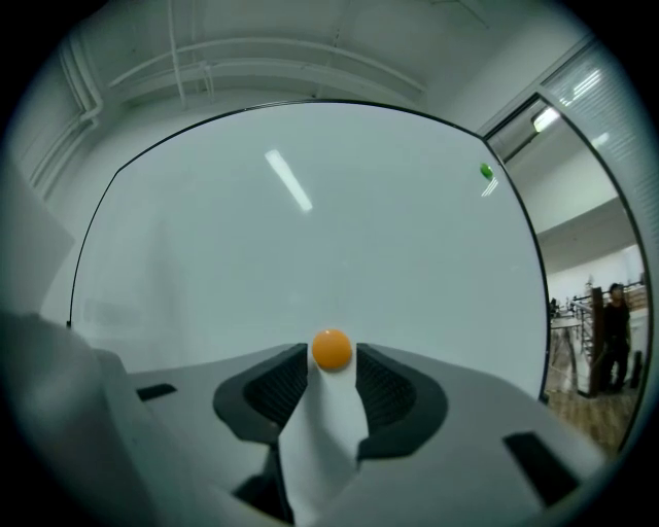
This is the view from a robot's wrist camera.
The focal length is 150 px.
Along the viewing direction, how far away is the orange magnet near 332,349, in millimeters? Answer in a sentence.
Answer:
From the viewpoint of this photo, the orange magnet near 332,349 is 104 mm away.
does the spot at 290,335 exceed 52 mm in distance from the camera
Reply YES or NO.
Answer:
YES
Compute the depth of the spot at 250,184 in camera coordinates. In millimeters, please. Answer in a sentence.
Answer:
The depth of the spot at 250,184 is 156 mm.
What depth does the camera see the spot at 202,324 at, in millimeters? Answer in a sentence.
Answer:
The spot at 202,324 appears at a camera distance of 112 mm.
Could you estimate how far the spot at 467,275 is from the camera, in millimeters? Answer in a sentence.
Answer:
Seen from the camera, the spot at 467,275 lies at a depth of 131 mm.
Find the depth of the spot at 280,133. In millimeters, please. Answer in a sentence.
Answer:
Measured from the camera, the spot at 280,133 is 187 mm away.
